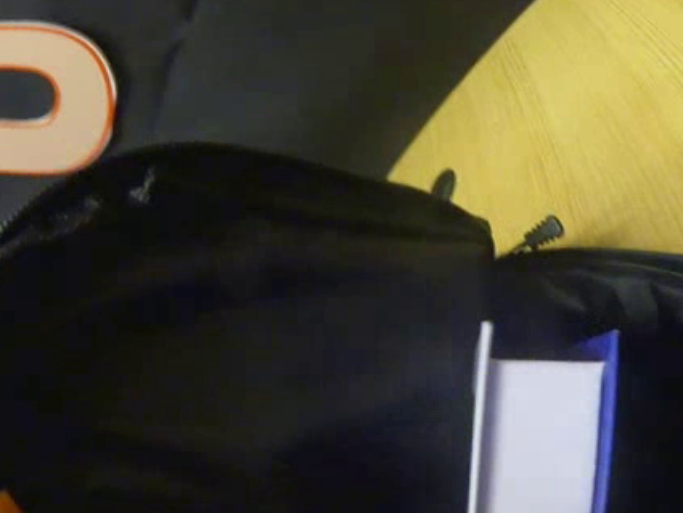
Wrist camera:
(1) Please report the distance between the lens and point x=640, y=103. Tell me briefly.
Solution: The z-distance from the camera to point x=640, y=103 is 298 millimetres.
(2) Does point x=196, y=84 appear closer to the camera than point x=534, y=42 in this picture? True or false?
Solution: False.
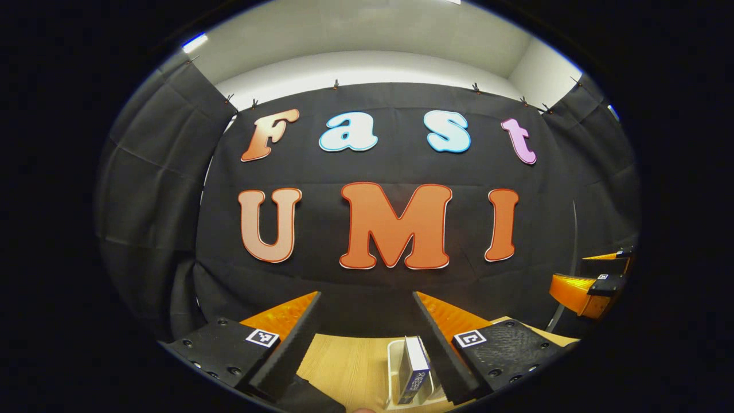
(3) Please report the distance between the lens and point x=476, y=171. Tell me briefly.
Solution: The z-distance from the camera to point x=476, y=171 is 615 millimetres.
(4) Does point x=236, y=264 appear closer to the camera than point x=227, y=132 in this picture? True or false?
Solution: True.
